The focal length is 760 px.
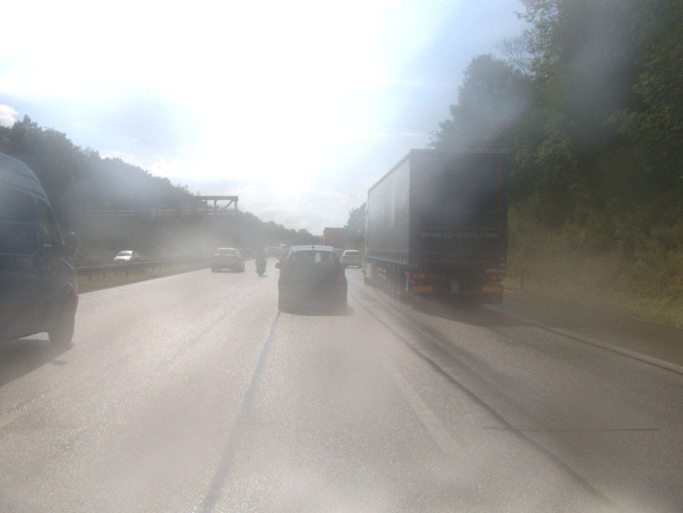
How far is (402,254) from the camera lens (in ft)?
70.4

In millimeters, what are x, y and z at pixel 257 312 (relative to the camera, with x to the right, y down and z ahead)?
(-1985, 1259, 18018)

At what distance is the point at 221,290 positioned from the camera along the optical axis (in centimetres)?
2693

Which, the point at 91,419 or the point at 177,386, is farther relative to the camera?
the point at 177,386

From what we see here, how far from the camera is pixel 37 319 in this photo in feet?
33.4

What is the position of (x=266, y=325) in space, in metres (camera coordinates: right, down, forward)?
(-1.49, 1.30, 15.20)

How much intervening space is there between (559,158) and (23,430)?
4804cm

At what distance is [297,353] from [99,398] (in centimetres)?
386

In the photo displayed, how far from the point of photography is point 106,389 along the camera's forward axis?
8.03 m

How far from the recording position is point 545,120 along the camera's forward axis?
40.3 metres

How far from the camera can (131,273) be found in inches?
1428

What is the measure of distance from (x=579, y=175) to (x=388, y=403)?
38560mm

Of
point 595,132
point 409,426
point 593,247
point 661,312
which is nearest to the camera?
point 409,426

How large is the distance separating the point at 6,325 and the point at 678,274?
70.1 ft

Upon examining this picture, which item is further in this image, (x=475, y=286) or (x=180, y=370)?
(x=475, y=286)

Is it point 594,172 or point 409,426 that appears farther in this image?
point 594,172

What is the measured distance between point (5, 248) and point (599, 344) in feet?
29.6

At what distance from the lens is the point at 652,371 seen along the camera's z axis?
389 inches

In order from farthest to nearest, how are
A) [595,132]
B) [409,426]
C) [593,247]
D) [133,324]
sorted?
[595,132] → [593,247] → [133,324] → [409,426]

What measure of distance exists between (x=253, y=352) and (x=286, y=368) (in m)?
1.70

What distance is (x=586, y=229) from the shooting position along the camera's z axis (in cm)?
3695

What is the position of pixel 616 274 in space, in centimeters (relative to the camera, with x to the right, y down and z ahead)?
(1011, 64, 2834)

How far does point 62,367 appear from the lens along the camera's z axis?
9.72 metres
